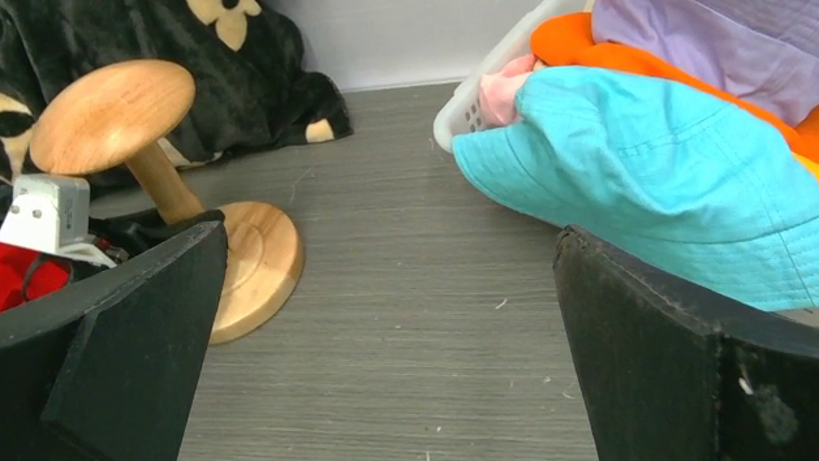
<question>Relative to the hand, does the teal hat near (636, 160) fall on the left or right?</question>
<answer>right</answer>
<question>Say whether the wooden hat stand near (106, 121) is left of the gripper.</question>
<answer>yes</answer>
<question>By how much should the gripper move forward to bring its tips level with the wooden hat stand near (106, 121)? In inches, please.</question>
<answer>roughly 7.1 in</answer>
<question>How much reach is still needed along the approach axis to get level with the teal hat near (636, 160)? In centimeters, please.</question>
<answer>roughly 14.1 cm</answer>
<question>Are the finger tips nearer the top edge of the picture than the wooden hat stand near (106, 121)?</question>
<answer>no</answer>
